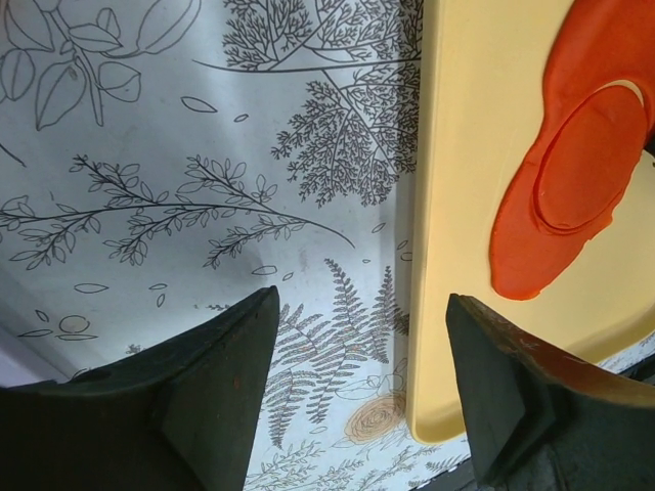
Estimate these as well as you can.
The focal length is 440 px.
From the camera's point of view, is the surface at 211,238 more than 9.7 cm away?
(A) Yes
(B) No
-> A
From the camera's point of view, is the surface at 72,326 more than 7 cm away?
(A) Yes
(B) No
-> A
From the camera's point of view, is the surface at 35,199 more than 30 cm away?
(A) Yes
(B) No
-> B
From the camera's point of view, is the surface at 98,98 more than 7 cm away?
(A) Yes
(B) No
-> A
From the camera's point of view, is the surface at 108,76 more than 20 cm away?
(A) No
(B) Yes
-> A
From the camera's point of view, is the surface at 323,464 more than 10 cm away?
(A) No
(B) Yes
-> B
